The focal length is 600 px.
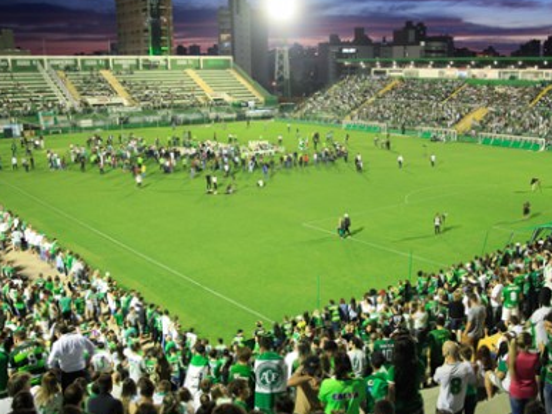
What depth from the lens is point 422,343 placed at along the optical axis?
996 cm

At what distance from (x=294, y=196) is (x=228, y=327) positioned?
61.7ft

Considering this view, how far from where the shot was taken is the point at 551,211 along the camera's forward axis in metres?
31.8

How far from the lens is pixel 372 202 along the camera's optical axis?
35233mm

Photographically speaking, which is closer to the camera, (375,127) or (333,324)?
(333,324)

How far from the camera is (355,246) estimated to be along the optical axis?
27.0m

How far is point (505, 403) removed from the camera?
336 inches

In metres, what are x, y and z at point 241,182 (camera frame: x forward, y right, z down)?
(41.82, -2.30, -1.71)

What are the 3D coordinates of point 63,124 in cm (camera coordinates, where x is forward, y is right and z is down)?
(7261, -2456, -952)

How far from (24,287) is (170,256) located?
25.0ft

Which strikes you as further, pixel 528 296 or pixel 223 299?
pixel 223 299

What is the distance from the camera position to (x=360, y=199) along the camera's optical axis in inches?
1415

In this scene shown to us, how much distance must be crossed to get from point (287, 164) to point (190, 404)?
4015 centimetres

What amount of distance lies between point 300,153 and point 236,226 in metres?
22.8

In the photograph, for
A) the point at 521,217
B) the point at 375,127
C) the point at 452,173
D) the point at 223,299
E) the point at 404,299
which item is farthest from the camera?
the point at 375,127

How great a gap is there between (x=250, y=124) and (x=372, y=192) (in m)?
43.2

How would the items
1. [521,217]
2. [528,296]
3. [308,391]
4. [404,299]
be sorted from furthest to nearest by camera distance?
[521,217] > [404,299] > [528,296] > [308,391]

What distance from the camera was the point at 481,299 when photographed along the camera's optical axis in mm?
13913

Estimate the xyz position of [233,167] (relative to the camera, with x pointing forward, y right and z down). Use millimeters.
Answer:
(45205, -3117, -2908)

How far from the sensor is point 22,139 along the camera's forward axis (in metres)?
64.3

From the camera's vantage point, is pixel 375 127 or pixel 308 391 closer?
pixel 308 391

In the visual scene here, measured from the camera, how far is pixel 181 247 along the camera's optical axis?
27.4 m

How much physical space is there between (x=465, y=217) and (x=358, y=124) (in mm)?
45430
